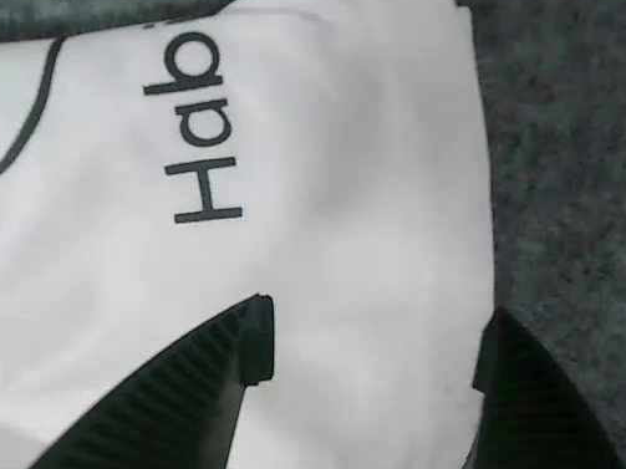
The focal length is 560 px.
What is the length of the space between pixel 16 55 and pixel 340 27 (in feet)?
0.258

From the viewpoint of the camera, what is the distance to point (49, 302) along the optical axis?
155 mm

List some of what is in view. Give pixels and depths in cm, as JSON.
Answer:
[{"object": "white shirt", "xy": [275, 147], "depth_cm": 14.1}]

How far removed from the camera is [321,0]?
13.2cm

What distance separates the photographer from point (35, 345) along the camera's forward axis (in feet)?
0.519

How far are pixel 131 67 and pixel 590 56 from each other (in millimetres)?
113

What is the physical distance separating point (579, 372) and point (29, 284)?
16.0 centimetres

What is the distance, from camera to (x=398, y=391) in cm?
16.5

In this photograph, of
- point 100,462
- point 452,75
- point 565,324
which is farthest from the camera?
point 565,324

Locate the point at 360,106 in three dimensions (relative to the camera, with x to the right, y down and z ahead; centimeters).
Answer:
(1.2, -3.2, 14.0)

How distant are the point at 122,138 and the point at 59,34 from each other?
30 millimetres

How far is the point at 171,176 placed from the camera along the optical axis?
0.145 meters

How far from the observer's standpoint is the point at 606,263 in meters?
0.158

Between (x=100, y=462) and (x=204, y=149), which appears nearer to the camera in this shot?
(x=100, y=462)

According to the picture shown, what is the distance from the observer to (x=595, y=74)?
0.140 m

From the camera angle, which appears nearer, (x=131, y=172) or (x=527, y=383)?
(x=527, y=383)

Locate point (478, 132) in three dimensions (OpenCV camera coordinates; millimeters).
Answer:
(42, -26, 142)

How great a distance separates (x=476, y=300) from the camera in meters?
0.151
